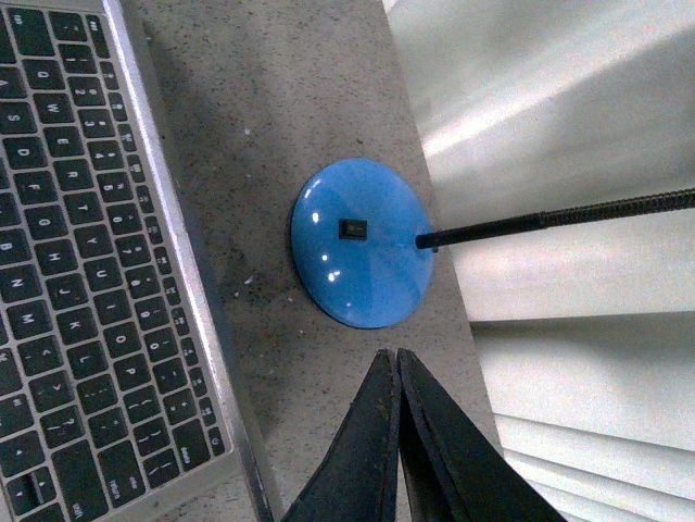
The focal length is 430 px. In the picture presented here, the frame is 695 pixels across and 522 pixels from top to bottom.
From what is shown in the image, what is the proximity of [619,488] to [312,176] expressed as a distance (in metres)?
0.346

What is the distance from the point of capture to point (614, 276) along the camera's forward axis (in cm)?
30.5

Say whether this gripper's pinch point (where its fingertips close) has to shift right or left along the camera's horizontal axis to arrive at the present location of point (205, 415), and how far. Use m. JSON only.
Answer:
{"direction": "left", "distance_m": 0.094}

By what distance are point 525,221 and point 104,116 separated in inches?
10.47

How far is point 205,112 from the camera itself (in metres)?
0.297

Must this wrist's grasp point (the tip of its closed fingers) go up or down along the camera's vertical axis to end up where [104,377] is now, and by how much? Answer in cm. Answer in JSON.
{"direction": "down", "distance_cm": 3.8}

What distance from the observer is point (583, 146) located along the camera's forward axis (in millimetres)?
323

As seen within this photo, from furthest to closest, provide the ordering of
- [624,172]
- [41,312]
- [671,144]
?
[624,172], [671,144], [41,312]

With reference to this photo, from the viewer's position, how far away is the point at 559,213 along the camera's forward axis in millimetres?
262

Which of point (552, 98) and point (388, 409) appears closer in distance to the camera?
point (388, 409)

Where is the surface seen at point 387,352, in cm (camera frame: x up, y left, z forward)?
(-1.9, -0.9, 9.4)

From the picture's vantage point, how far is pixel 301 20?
359 millimetres

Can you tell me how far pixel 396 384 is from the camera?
0.281 ft

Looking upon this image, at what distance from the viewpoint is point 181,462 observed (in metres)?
0.249

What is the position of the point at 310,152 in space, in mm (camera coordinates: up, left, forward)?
(90, 30, 344)

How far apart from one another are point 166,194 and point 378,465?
9.63 inches

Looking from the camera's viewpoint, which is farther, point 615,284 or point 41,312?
point 615,284

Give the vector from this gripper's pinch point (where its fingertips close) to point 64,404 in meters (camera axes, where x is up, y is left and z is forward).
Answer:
(-0.048, 0.154, 0.120)

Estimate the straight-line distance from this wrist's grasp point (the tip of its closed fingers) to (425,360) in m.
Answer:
0.297

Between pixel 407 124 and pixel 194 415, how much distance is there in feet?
1.030

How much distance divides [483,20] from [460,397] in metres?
0.342

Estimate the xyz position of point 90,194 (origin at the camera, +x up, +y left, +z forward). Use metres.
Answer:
(0.041, 0.145, 0.242)

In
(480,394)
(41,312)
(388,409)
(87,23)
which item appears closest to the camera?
(388,409)

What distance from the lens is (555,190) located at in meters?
0.361

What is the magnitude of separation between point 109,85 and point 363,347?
0.250 m

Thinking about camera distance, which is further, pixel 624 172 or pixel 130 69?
pixel 624 172

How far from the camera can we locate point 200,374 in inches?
10.33
